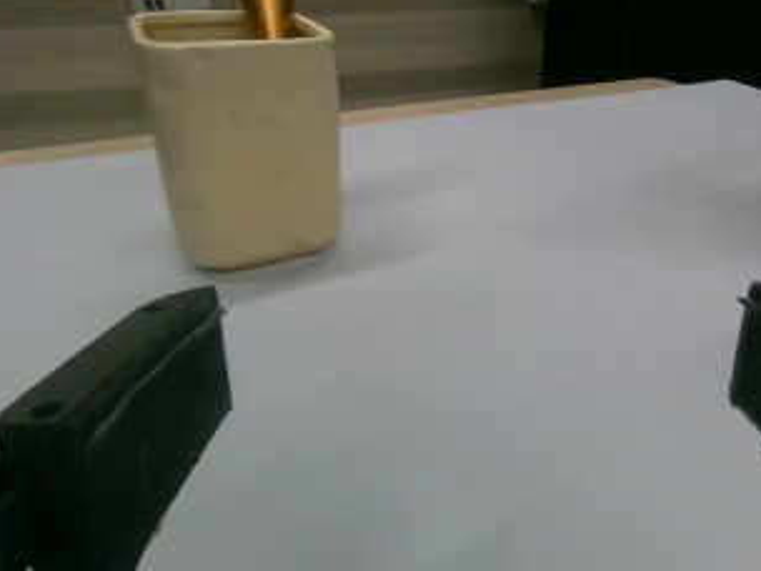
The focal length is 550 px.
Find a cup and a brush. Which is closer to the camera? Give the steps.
Cup: at (239, 91), depth: about 22.5 cm
Brush: at (276, 18), depth: about 26.7 cm
Compare the depths: 22.5 < 26.7
Closer: cup
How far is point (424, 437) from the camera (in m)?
0.195
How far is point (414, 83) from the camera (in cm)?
175.1
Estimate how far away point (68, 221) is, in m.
0.310
